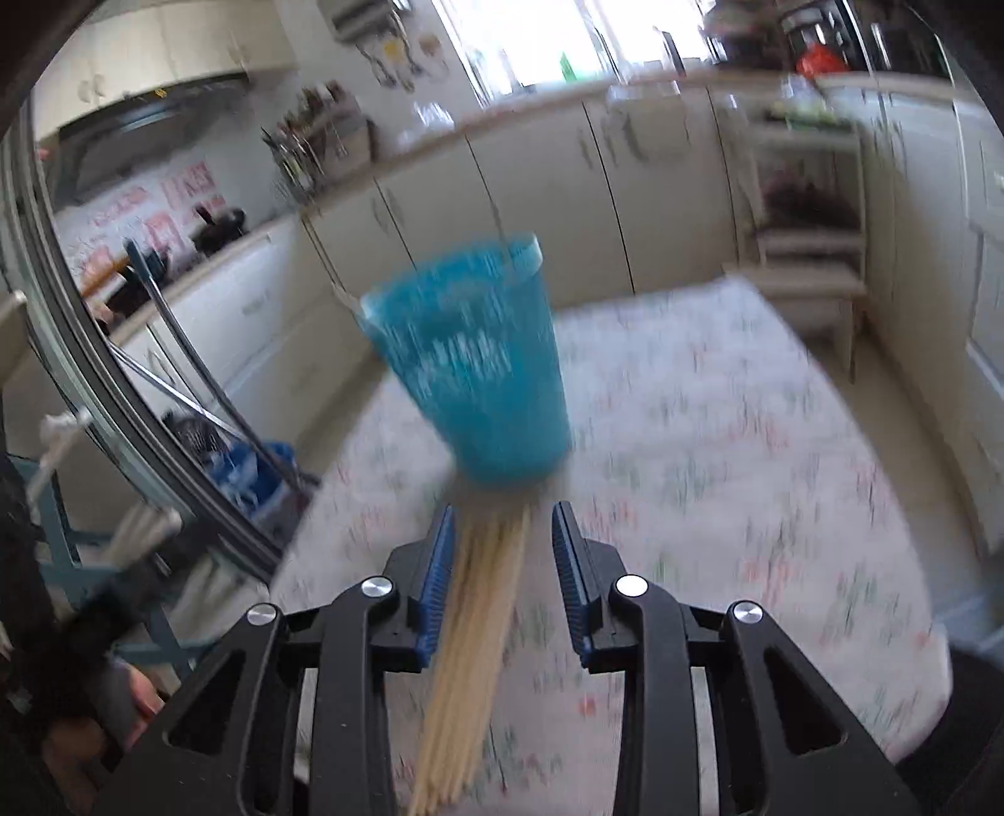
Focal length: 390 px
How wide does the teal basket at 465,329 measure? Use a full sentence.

Measured across, the teal basket at 465,329 comes to 4.2 inches.

